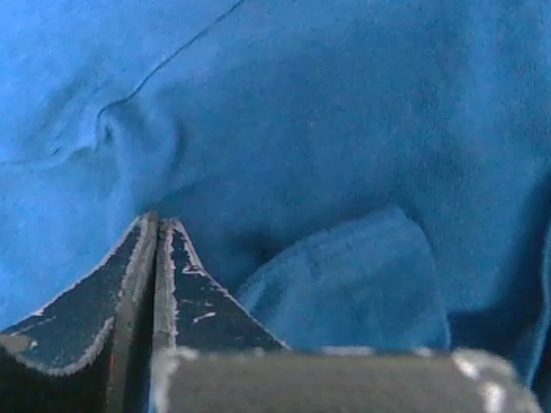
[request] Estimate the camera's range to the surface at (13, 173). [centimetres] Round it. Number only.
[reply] 15
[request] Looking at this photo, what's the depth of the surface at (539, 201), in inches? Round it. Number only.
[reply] 7
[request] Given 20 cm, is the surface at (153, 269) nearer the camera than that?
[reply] Yes
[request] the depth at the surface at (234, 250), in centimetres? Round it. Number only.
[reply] 16
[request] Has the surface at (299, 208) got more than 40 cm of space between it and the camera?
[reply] No
